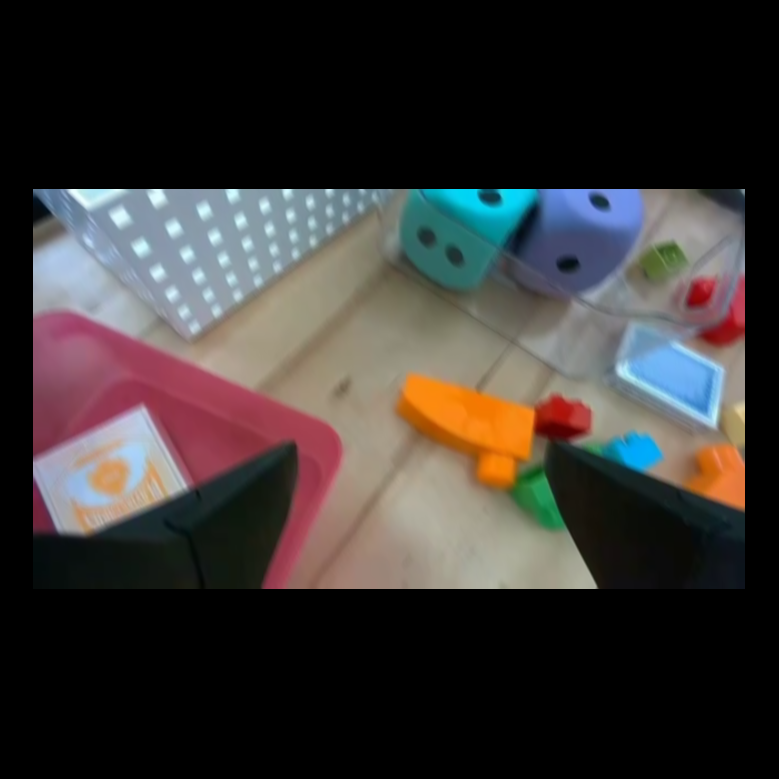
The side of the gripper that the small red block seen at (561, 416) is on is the right.
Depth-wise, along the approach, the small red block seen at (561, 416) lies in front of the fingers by 141 millimetres.
